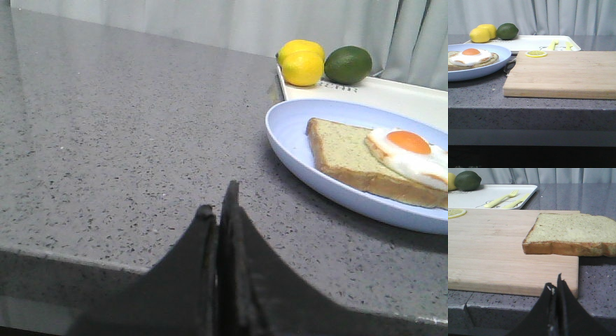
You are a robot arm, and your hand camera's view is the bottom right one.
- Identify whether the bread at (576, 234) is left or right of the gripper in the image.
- The answer is right.
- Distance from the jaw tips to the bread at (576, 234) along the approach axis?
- 14.4 centimetres forward.
